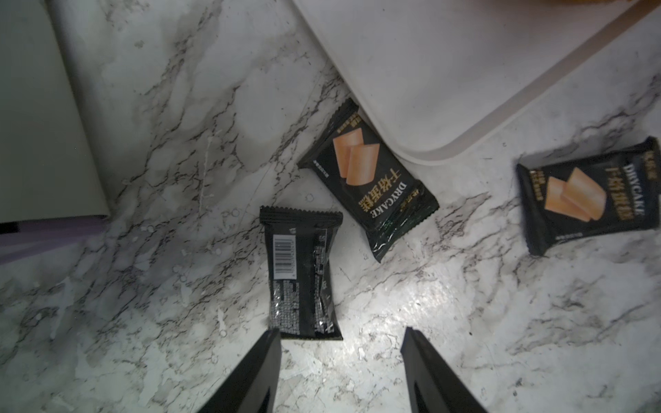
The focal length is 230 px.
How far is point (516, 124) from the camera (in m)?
0.141
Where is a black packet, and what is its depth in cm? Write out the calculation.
Location: (595, 195)
Endpoints: (585, 158), (601, 234)
Apparent span = sqrt((601 - 585)^2 + (234 - 158)^2) = 78 px
Actual span: about 4.1 cm
Depth = focal length * actual span / apparent span = 230 * 4.1 / 78 = 12.1 cm
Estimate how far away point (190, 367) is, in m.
0.165
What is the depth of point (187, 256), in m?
0.159
